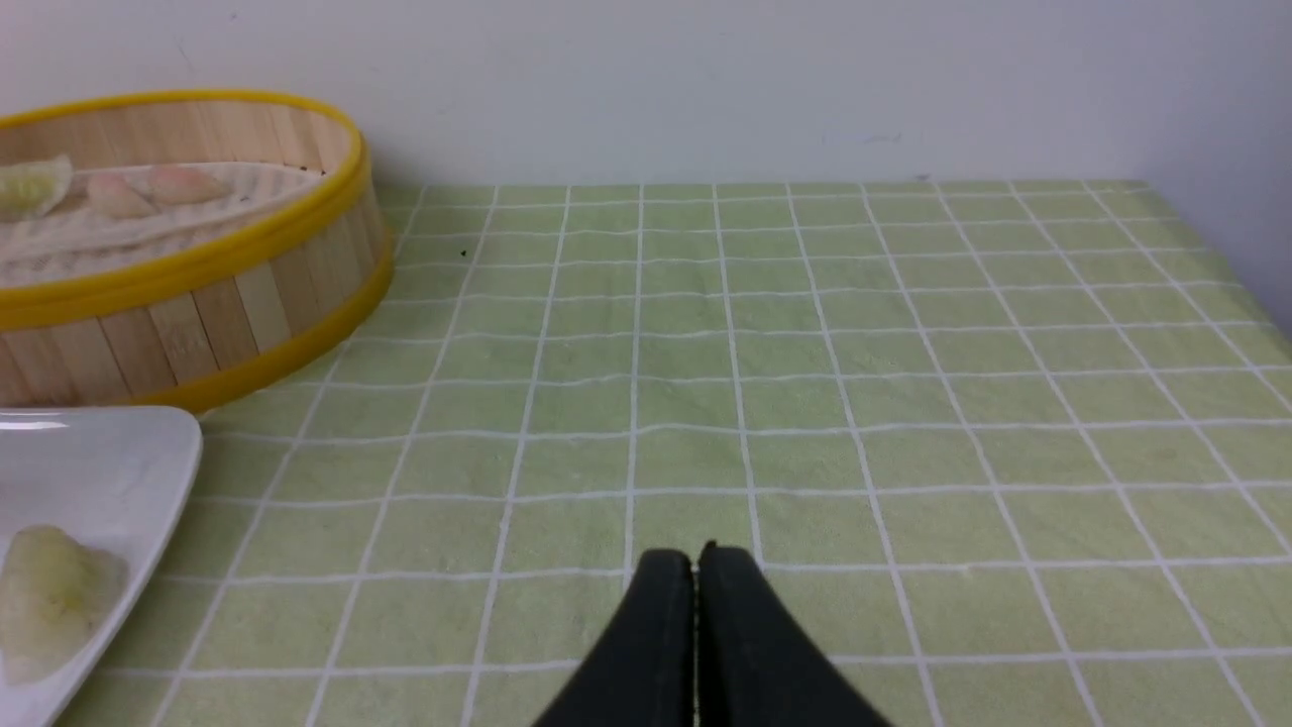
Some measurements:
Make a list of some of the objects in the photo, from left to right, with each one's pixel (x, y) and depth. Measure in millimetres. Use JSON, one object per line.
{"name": "pale green fruit", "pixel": [28, 191], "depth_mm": 500}
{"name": "pale green fruit", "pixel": [56, 591], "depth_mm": 281}
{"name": "pink food item", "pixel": [110, 195], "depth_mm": 497}
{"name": "white plate", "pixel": [119, 481], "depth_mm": 341}
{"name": "pink food item", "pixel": [168, 184], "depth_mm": 511}
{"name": "wooden basket", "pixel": [211, 312], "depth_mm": 379}

